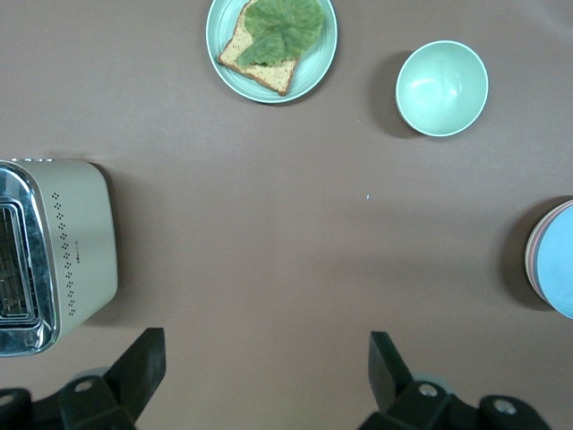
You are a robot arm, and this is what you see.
Query: What's the range from the camera to the spot at pixel column 303, row 25?
Result: The spot at pixel column 303, row 25 sits 0.515 meters from the camera.
Query: Guess how far the blue plate at pixel column 559, row 269 is from the lens.
Result: Seen from the camera, the blue plate at pixel column 559, row 269 lies at a depth of 0.538 meters.
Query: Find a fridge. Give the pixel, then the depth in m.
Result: I don't see a fridge.
Query: I'm wondering how far the spot at pixel column 559, row 88 is from the spot at pixel column 505, row 167.
Result: The segment joining the spot at pixel column 505, row 167 and the spot at pixel column 559, row 88 has a length of 0.145 meters.
